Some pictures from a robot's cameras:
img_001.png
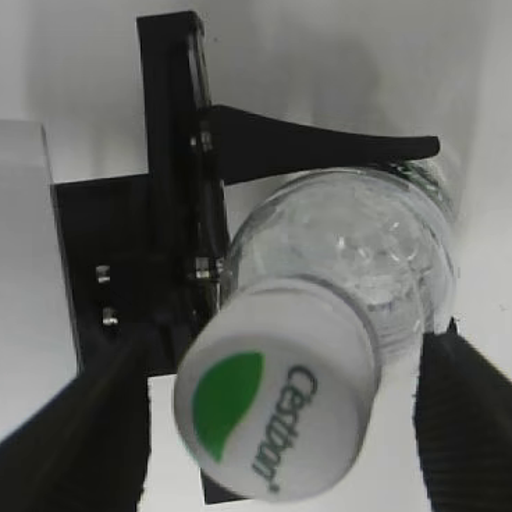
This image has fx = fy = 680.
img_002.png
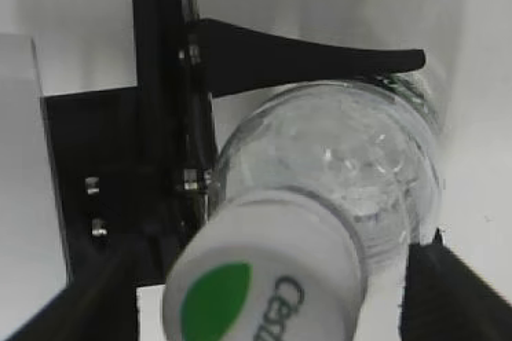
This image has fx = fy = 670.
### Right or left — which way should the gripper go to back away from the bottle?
left

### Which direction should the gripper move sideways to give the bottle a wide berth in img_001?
left

